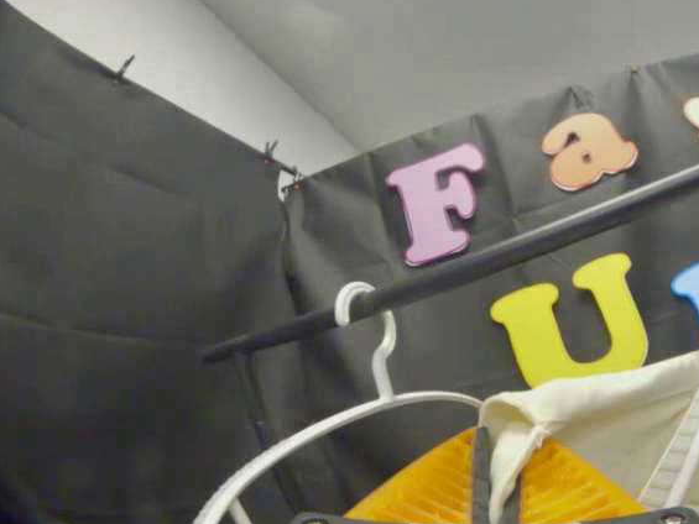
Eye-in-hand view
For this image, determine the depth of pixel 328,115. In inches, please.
Around 102.4in.

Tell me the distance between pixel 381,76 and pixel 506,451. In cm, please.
Around 251.5cm.

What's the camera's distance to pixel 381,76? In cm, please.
Around 222.0cm.

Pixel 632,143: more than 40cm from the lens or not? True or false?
True.

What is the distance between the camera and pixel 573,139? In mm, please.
Around 894mm.

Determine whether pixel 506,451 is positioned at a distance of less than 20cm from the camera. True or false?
True.

